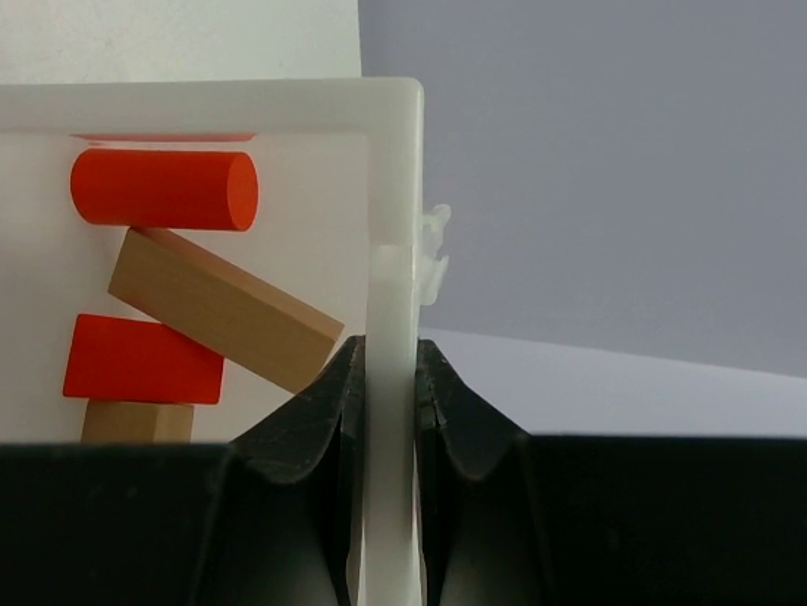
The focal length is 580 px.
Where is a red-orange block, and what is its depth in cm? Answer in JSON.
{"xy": [123, 360], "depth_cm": 18.3}
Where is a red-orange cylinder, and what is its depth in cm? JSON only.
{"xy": [121, 187], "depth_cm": 17.3}
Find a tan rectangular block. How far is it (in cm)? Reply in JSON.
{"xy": [166, 278], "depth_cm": 18.5}
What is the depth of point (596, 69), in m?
0.59
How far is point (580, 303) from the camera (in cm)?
80.6
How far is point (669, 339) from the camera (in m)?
0.81
